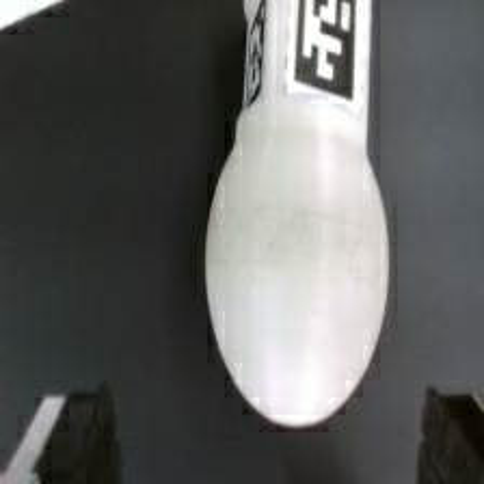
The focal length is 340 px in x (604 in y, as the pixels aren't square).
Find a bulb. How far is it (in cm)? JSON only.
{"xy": [297, 256], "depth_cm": 9.1}
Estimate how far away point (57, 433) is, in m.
0.069
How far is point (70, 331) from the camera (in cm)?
14.7
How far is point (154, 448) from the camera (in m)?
0.148
